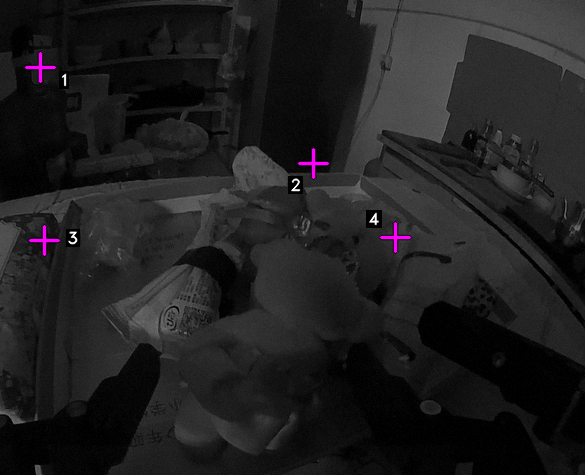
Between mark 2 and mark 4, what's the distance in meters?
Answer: 1.984 m
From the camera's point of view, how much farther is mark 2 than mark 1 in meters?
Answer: 1.283 m
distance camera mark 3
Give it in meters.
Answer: 0.131 m
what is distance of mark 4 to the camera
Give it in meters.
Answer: 0.186 m
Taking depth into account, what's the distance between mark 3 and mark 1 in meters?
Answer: 1.413 m
